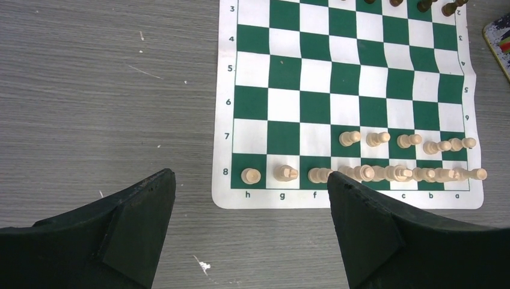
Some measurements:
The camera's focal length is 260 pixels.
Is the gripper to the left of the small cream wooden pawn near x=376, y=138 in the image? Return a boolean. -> true
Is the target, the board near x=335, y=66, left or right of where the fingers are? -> right
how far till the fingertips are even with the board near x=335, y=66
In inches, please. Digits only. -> 7.3
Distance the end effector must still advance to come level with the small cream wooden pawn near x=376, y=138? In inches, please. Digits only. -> 4.4
